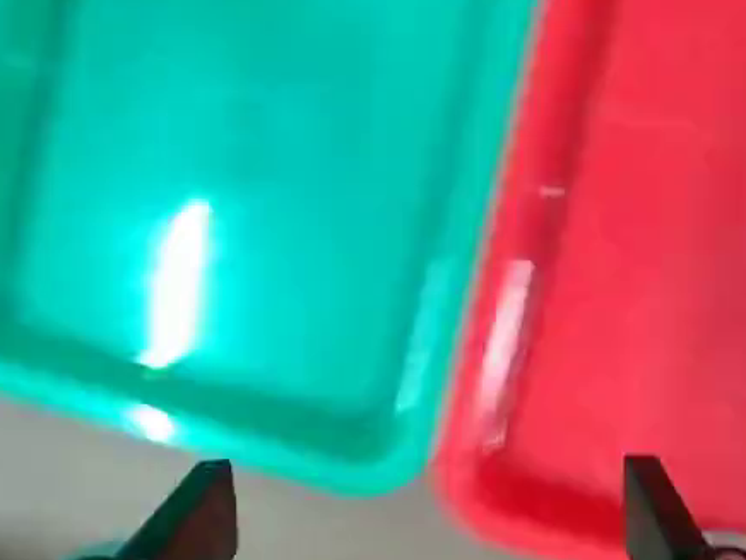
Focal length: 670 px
Suppose the green tray at pixel column 235, row 84 gets flicked horizontally so it leaves the picture as soon as possible. Does it go left or right?
[A] right
[B] left
=> B
If this photo were printed as a transparency, would the green tray at pixel column 235, row 84 appear on the left or right when viewed face-down?
[A] left
[B] right
=> B
